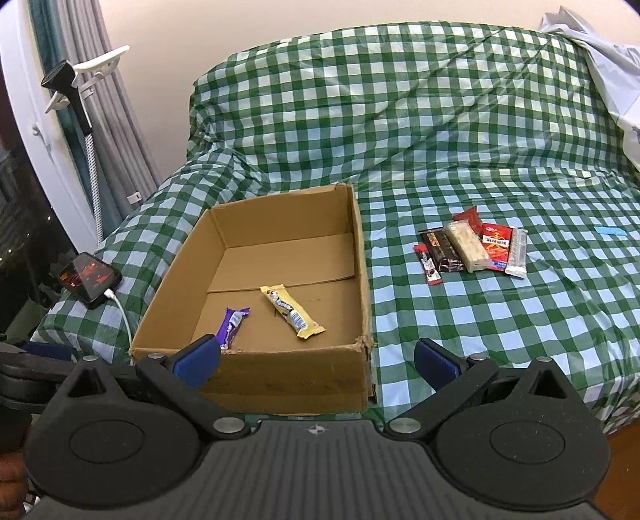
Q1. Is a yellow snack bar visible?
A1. yes

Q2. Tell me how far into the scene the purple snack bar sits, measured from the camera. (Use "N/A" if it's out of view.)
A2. approximately 41.1 cm

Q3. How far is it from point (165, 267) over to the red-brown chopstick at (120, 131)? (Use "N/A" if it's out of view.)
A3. N/A

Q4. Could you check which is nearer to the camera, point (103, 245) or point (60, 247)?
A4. point (103, 245)

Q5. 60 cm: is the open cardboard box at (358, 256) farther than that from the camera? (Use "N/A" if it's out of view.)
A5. no

